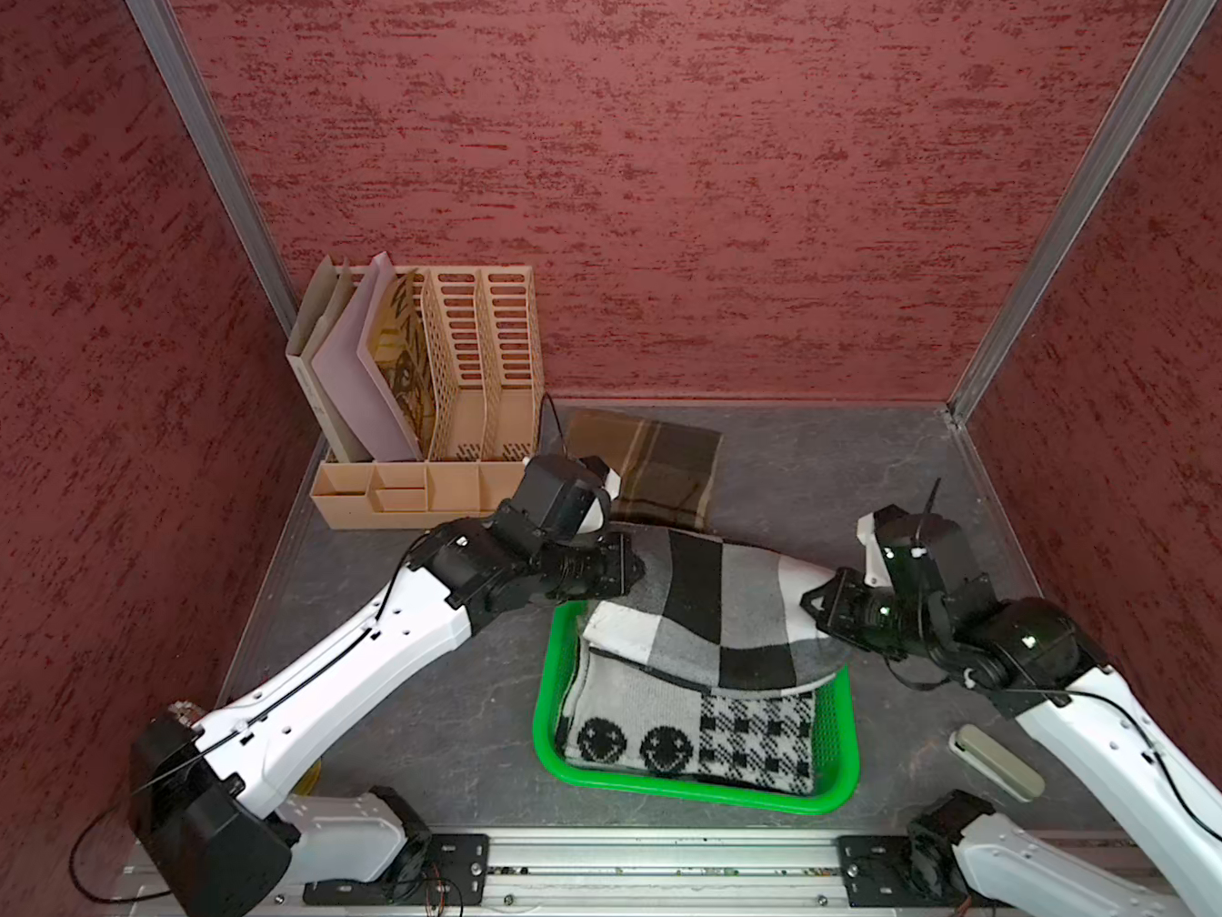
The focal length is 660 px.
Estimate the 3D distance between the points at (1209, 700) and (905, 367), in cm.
65.7
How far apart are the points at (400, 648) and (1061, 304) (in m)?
1.059
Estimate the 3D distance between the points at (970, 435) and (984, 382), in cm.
10.9
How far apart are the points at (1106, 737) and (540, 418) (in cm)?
101.1
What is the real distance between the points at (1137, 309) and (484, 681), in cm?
99.7
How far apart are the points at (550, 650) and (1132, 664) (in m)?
0.765
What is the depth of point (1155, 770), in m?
0.432
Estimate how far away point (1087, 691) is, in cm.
44.5
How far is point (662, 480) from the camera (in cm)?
107.9
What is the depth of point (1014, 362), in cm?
112.1
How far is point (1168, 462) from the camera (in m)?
0.808
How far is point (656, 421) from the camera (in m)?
1.176
